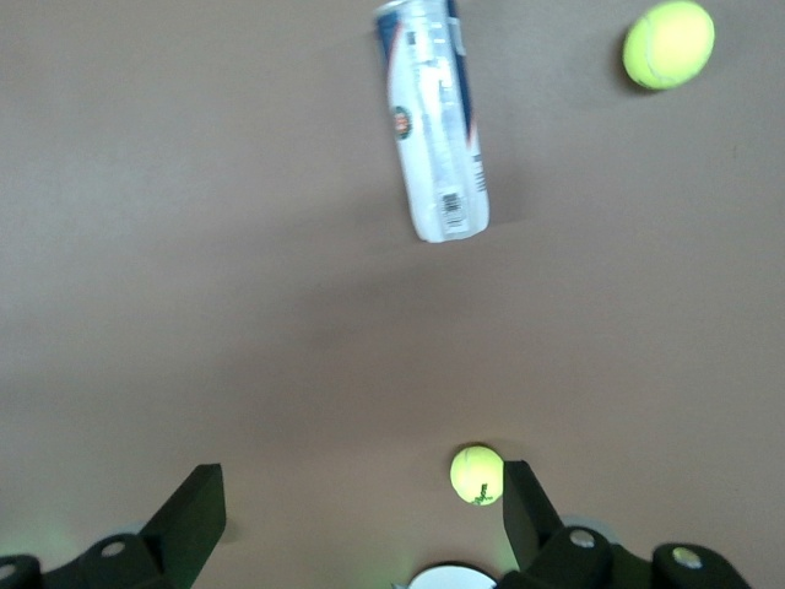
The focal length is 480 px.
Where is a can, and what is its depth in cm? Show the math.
Pixel: (421, 42)
Edge pixels: (394, 125), (472, 112)
Apparent size = sqrt((472 - 394)^2 + (125 - 112)^2) = 79 px
Actual size ≈ 7.2 cm
Depth = focal length * actual size / apparent size = 480 * 7.2 / 79 = 43.7 cm
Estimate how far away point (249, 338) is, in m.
0.60
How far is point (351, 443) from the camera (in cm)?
63.3
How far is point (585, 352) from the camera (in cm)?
54.0
